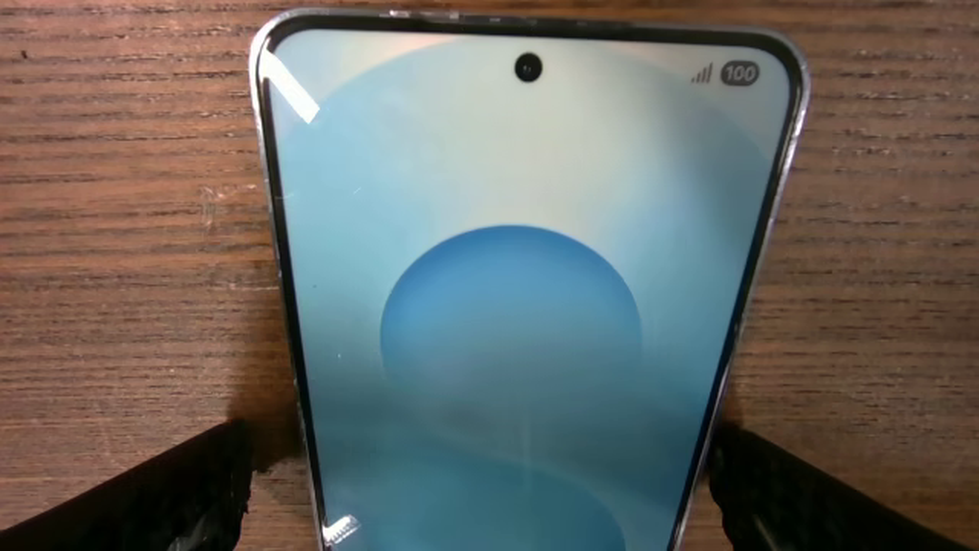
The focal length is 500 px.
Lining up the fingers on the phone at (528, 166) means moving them 0.006 m to the right and 0.055 m up.
